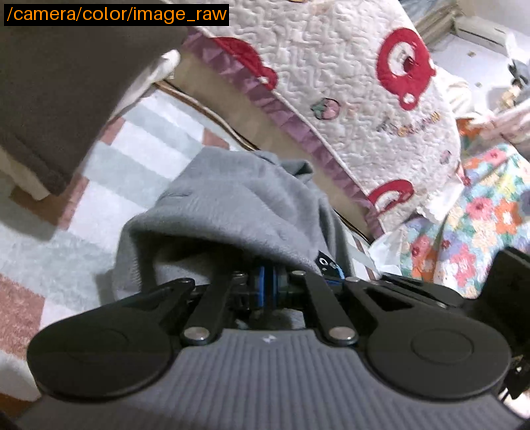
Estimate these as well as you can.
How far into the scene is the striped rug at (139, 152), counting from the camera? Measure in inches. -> about 11.5 inches
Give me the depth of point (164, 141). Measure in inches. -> about 13.7 inches
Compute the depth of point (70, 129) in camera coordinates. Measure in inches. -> about 5.0 inches
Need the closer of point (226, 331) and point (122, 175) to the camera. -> point (226, 331)
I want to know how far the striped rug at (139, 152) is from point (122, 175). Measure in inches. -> about 2.2 inches
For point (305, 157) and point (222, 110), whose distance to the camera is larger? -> point (305, 157)
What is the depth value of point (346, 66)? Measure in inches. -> about 19.3 inches
